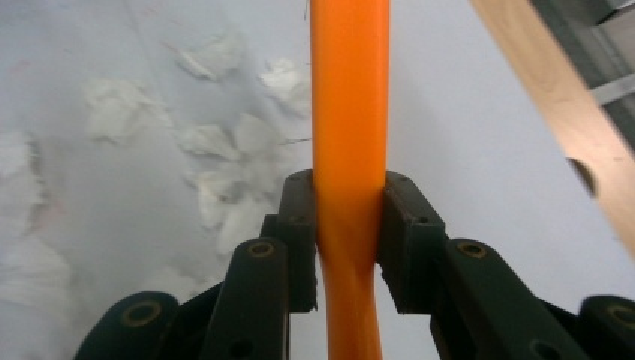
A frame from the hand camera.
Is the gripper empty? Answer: No, it's holding an orange object.
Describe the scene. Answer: A black two-fingered gripper holds a long, smooth orange object above a pale surface. Crumpled white pieces, possibly tissue or paper, are scattered on the left. A light wooden edge runs along the upper right.
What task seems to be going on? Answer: Possibly tidying up a littered table
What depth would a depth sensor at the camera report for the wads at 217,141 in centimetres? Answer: 23.9 cm
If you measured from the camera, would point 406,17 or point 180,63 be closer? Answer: point 180,63
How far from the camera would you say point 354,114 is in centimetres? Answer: 8.7 cm
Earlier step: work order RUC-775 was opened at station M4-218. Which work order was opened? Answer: Work order RUC-775
